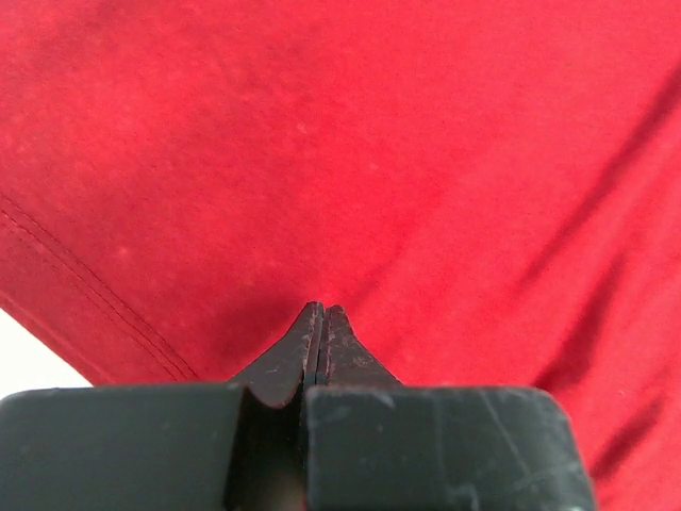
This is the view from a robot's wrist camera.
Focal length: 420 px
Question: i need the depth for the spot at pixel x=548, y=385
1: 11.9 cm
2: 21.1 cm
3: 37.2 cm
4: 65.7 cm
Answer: 2

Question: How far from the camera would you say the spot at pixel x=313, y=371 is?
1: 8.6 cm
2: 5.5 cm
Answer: 1

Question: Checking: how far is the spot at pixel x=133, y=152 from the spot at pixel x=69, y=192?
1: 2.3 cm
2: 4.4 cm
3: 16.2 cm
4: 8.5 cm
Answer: 1

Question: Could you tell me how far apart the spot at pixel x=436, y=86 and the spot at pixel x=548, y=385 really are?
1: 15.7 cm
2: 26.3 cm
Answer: 1

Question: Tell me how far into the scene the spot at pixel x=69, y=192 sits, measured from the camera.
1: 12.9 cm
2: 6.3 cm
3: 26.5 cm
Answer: 1

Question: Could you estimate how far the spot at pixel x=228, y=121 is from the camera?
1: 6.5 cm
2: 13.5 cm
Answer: 2

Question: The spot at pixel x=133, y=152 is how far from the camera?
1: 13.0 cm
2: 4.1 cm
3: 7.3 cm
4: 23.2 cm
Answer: 1

